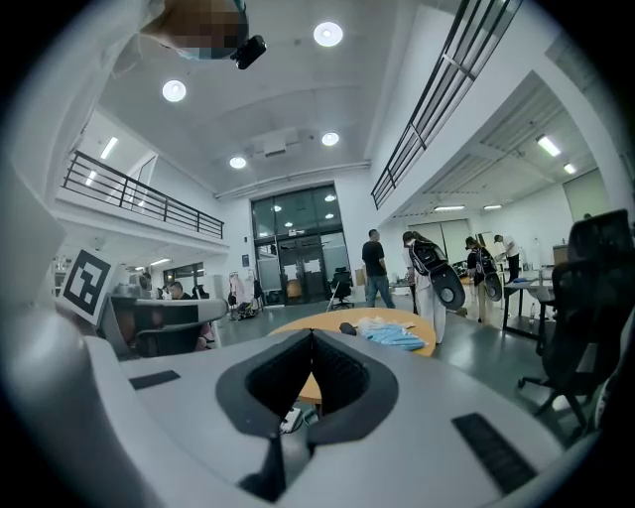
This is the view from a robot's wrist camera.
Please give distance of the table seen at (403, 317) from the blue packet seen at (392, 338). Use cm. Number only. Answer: 35.9
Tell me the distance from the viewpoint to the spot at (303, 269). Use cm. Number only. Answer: 506.3
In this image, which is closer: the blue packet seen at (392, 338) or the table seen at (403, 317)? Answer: blue packet
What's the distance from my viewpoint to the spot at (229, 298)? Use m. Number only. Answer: 4.350
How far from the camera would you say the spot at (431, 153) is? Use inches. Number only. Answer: 70.5
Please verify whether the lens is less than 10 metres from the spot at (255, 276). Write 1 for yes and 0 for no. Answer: 1
